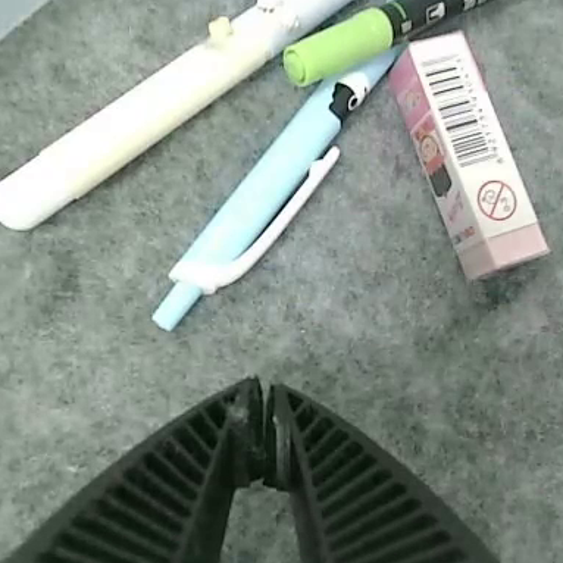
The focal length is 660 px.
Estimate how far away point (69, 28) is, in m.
0.15
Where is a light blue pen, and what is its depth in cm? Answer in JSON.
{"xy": [243, 219], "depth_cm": 15.3}
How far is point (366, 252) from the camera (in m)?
0.16
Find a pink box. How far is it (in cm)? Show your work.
Location: (438, 87)
Endpoints: (420, 41), (508, 266)
Apparent size = √((508 - 420)² + (266 - 41)²) = 242 px
Actual size ≈ 5.9 cm
Depth = focal length × actual size / apparent size = 660 × 5.9 / 242 = 16.1 cm
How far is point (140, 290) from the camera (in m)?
0.15
